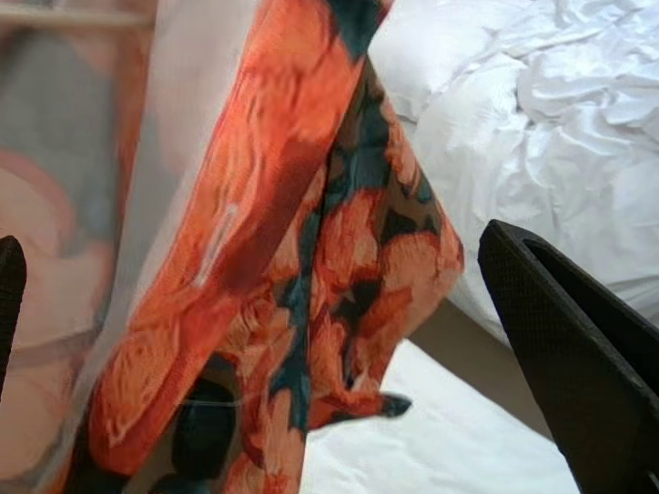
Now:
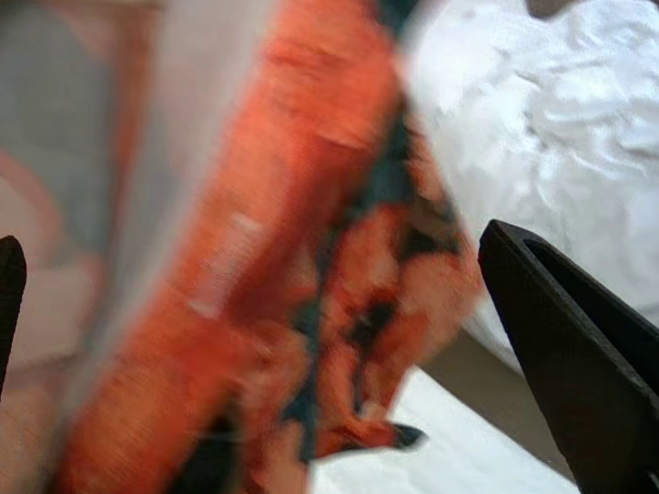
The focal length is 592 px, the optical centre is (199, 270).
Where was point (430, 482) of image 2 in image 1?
[425, 452]
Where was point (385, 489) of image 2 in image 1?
[382, 460]
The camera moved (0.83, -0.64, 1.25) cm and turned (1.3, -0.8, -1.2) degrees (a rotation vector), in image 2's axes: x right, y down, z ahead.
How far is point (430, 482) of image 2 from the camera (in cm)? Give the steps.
Match in image 1: (425, 452)
Lens distortion: small
With the camera's turn undone = (425, 452) rotated by (-1.3, 0.8, 1.2) degrees = (432, 473)
Parallax in y = 473 - 482 = -9 px, too small to triangulate
Depth by eye ≈ 65.4 cm
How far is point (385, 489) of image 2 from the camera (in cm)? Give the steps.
Match in image 1: (382, 460)
Lens distortion: small
With the camera's turn undone = (382, 460) rotated by (-1.3, 0.8, 1.2) degrees = (388, 480)
Parallax in y = 480 - 489 = -9 px, too small to triangulate
Depth by eye ≈ 65.5 cm
